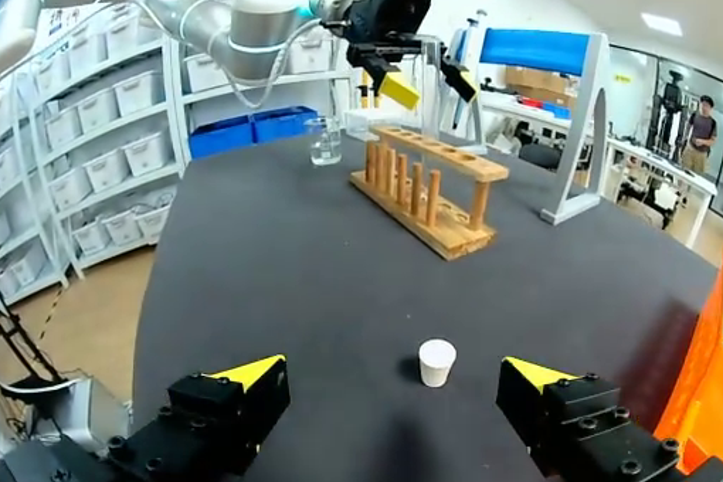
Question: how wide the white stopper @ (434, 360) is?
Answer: 2.0 cm

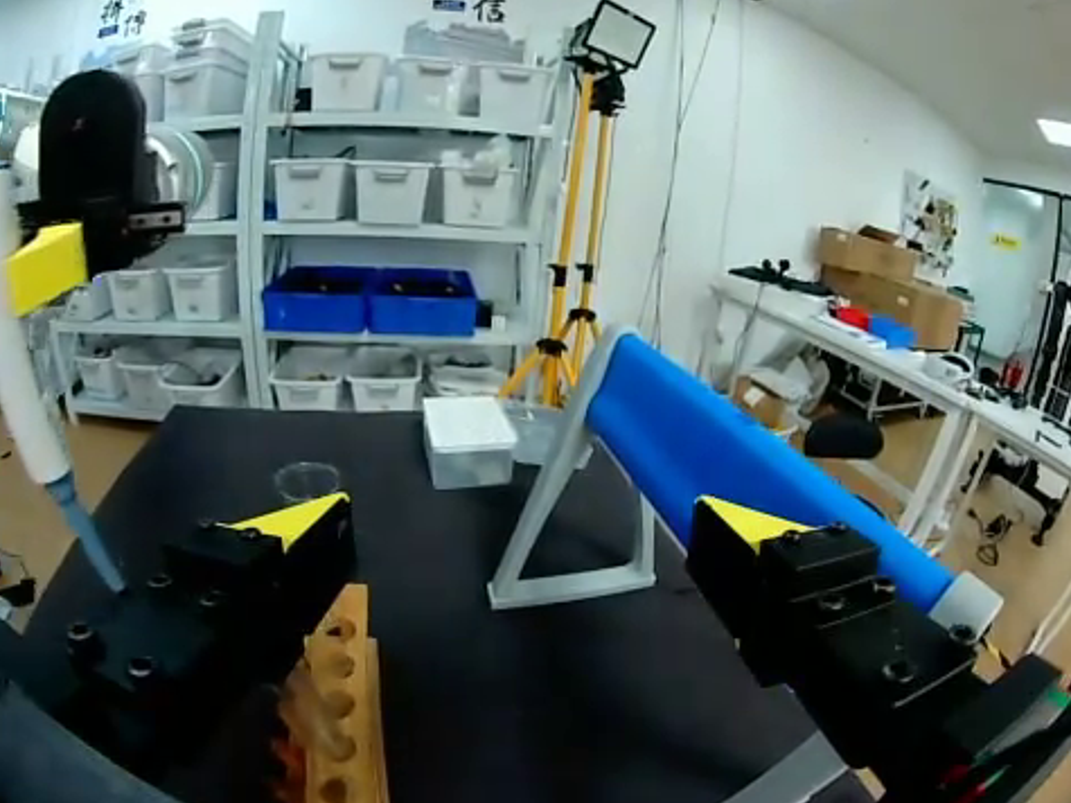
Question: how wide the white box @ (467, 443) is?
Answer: 11.3 cm

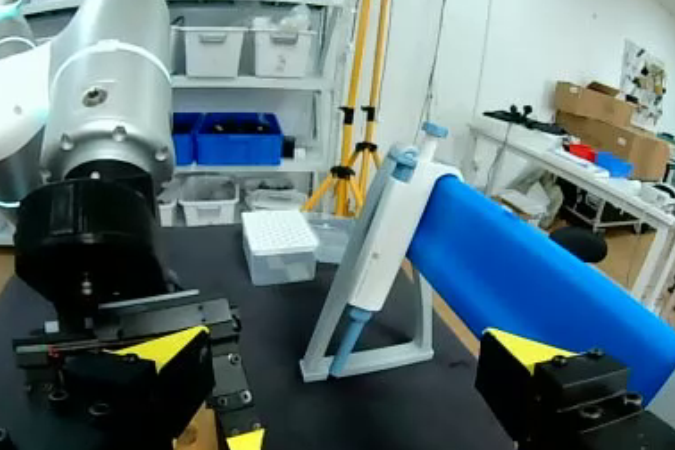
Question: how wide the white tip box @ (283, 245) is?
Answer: 11.2 cm

